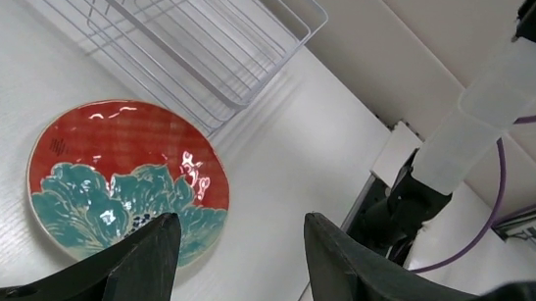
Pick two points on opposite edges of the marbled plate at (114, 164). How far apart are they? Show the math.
True size ≈ 21.4 cm
Edges: (29, 175), (228, 188)
Size in pixels = √((228 − 29)² + (188 − 175)²) = 199 px
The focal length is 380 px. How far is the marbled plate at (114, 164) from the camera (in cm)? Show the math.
Distance from the camera = focal length × true size / size in pixels = 380 × 21.4 / 199 = 40.9 cm
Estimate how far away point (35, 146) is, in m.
0.380
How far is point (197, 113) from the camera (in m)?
0.541
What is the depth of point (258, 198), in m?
0.524
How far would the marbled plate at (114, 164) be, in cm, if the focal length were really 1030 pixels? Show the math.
Distance from the camera = focal length × true size / size in pixels = 1030 × 21.4 / 199 = 110.8 cm
